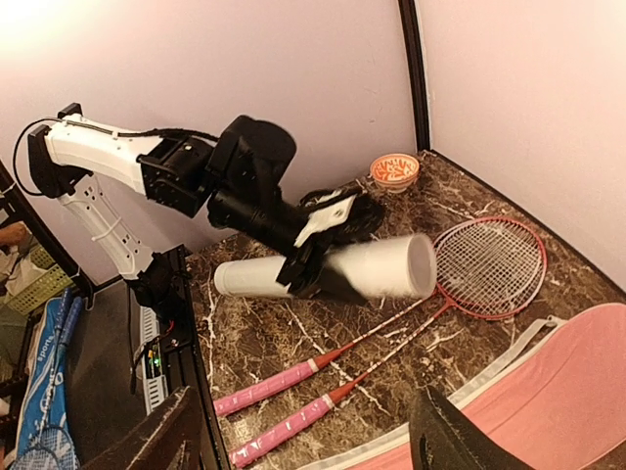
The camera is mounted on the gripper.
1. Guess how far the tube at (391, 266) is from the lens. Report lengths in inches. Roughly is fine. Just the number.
13
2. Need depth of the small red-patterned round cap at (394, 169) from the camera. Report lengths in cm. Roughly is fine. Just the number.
79
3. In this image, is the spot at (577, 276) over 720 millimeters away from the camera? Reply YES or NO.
NO
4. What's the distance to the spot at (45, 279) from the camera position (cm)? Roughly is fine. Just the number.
76
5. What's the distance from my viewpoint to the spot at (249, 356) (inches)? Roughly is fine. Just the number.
21
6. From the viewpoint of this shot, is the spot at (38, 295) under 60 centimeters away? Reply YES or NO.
NO
